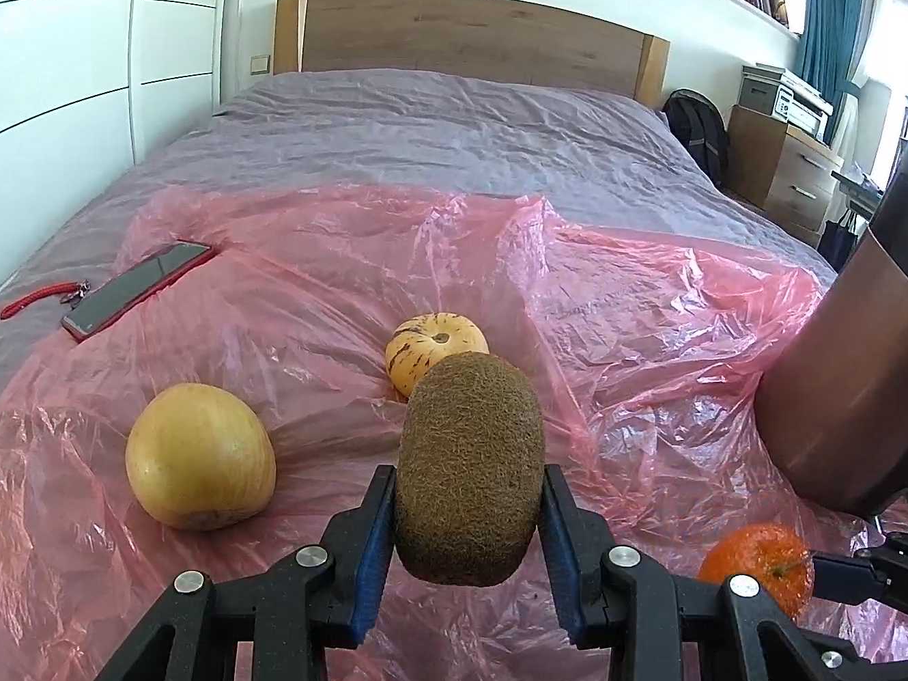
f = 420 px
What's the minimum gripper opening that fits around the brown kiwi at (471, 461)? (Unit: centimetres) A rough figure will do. 4 centimetres wide.
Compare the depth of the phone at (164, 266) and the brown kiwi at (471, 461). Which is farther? The phone is further away.
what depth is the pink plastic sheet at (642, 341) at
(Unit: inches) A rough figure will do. Around 10 inches.
